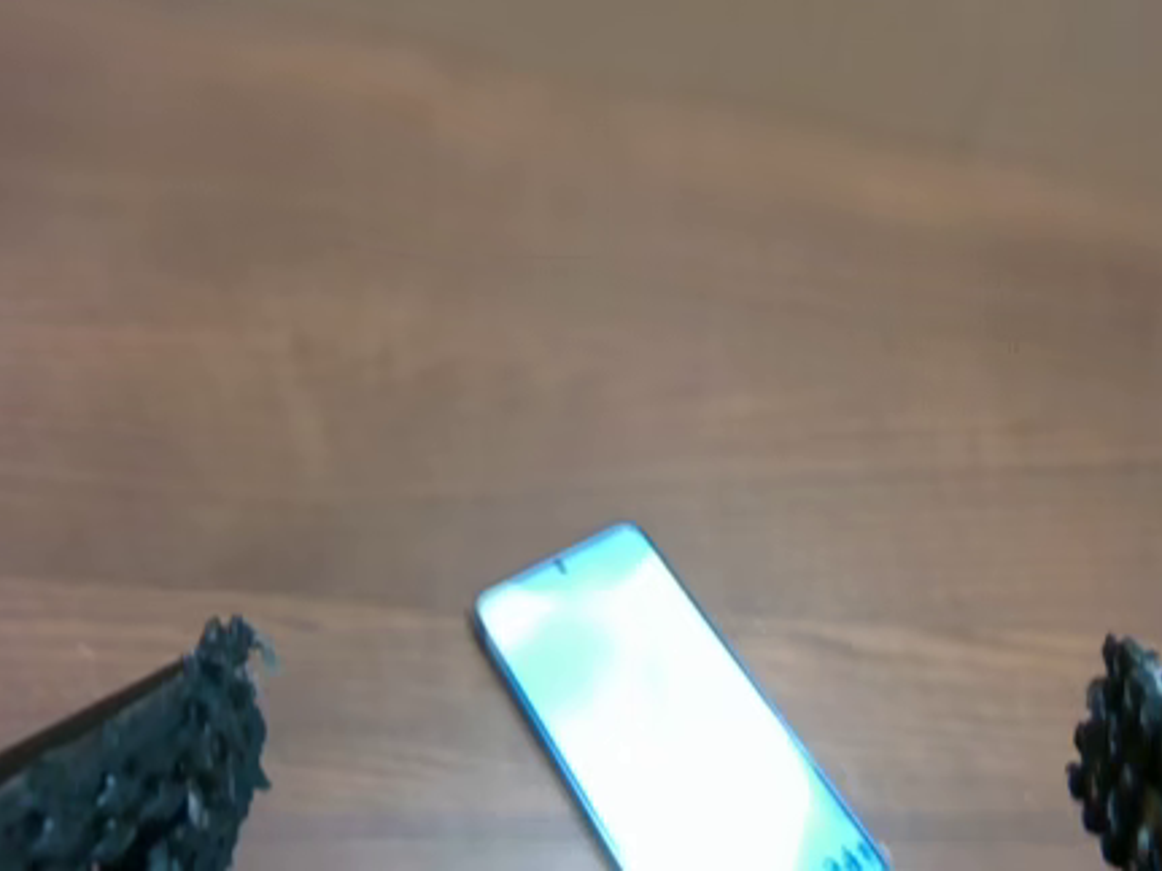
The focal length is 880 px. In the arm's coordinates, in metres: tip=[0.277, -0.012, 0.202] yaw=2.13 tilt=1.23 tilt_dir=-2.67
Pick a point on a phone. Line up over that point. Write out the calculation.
Phone: pixel (699, 786)
Where the gripper would land: below the image
Offset right in the image ≈ 0.057 m
Offset up in the image ≈ 0.063 m
Image right, in the arm's axes = (cos(yaw), sin(yaw)) = (cos(2.13), sin(2.13)) = (-0.531, 0.848)
Image up, in the arm's axes = (-sin(yaw), cos(yaw)) = (-0.848, -0.531)
Move = offset right × image right + offset up × image up = 0.057 × (-0.531, 0.848) + 0.063 × (-0.848, -0.531) = (-0.084, 0.015) m
Target = tip + move = (0.277, -0.012) + (-0.084, 0.015) = (0.193, 0.003) m
Length of the move = √((-0.084)² + 0.015²) = 0.085 m
Lined up before the move (within 0.02 m)? 0.085 ≥ 0.02, so no
